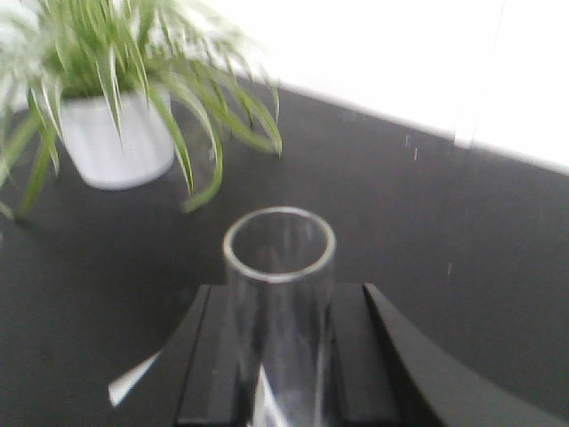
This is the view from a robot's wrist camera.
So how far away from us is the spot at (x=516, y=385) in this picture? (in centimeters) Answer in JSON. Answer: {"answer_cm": 36.4}
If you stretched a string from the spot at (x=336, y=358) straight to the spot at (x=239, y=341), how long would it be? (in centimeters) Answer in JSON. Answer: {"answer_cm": 2.1}
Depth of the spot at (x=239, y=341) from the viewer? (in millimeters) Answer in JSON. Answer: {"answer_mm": 96}
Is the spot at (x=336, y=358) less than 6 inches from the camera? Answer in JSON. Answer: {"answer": true}
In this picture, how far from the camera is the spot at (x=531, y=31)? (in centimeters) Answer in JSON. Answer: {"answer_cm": 57.6}
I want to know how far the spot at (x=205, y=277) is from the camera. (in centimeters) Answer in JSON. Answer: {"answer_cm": 48.2}
